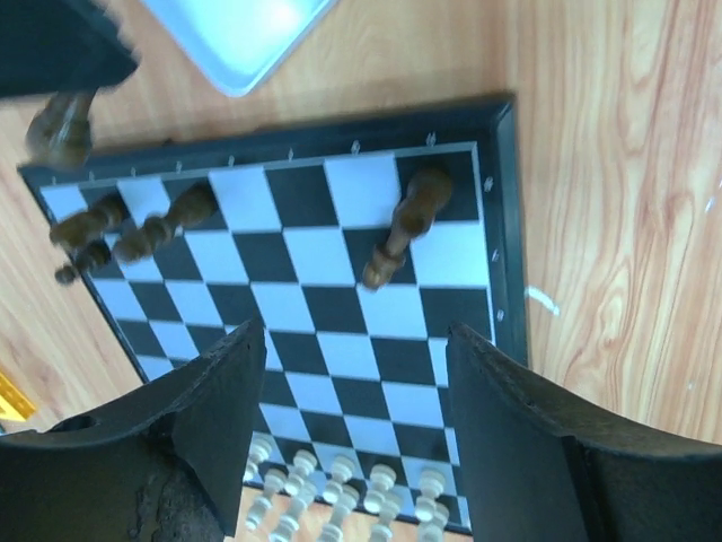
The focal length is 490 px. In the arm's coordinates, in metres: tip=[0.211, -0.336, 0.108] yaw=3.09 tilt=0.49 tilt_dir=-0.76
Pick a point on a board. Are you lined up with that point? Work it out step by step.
Board: pixel (307, 183)
Going straight down, the gripper lands at: (414, 242)
Gap right in the picture ≈ -0.054 m
Gap up in the picture ≈ 0.011 m
Picture right, in the arm's axes = (cos(yaw), sin(yaw)) = (cos(3.09), sin(3.09)) = (-0.999, 0.052)
Picture up, in the arm's axes = (-sin(yaw), cos(yaw)) = (-0.052, -0.999)
Move = gap right × picture right + gap up × picture up = -0.054 × (-0.999, 0.052) + 0.011 × (-0.052, -0.999) = (0.053, -0.014) m
New position = tip + move = (0.211, -0.336) + (0.053, -0.014) = (0.264, -0.350) m
Distance to move = √(0.053² + (-0.014)²) = 0.055 m
Lined up (within 0.02 m)? 0.055 ≥ 0.02, so no
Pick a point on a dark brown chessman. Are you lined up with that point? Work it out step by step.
Dark brown chessman: pixel (426, 198)
Going straight down, the gripper lands at: (414, 242)
Gap right in the picture ≈ 0.004 m
Gap up in the picture ≈ 0.021 m
Picture right, in the arm's axes = (cos(yaw), sin(yaw)) = (cos(3.09), sin(3.09)) = (-0.999, 0.052)
Picture up, in the arm's axes = (-sin(yaw), cos(yaw)) = (-0.052, -0.999)
Move = gap right × picture right + gap up × picture up = 0.004 × (-0.999, 0.052) + 0.021 × (-0.052, -0.999) = (-0.005, -0.021) m
New position = tip + move = (0.211, -0.336) + (-0.005, -0.021) = (0.206, -0.357) m
Distance to move = √((-0.005)² + (-0.021)²) = 0.022 m
Lined up (within 0.02 m)? 0.022 ≥ 0.02, so no
